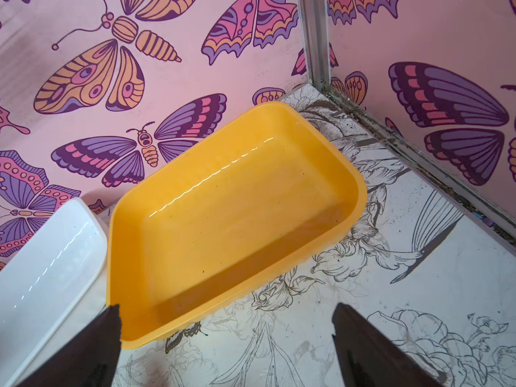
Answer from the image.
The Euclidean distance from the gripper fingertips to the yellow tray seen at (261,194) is 27.9 cm.
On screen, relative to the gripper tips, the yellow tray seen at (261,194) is higher.
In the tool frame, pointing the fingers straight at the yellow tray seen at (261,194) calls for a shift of 5.5 cm right and 7.6 cm down.
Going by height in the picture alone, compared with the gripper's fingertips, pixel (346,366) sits lower.
